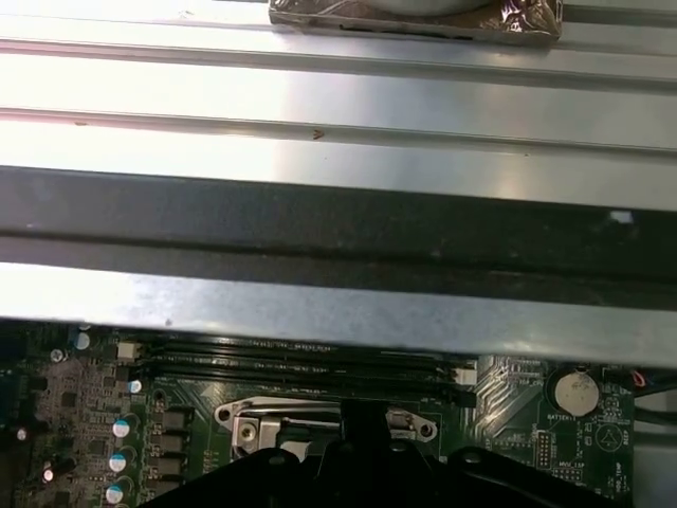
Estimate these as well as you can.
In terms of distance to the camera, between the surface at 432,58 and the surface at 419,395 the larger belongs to the surface at 432,58.
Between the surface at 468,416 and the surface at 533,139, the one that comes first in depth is the surface at 468,416.
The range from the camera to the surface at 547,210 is 0.049m.
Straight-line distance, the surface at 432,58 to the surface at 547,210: 0.213m.
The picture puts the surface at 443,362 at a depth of 0.187m.
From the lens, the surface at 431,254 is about 0.049m away.
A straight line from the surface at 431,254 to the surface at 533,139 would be 0.212m long.
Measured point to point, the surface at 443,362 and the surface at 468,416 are 0.030m apart.
